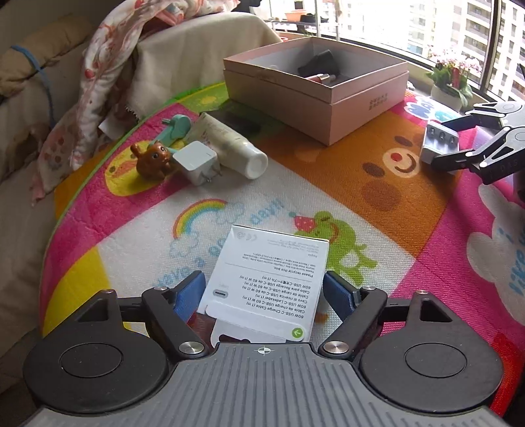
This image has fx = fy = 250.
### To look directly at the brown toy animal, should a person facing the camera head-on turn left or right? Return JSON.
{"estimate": "right"}

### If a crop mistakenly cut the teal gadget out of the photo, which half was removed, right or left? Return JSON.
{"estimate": "left"}

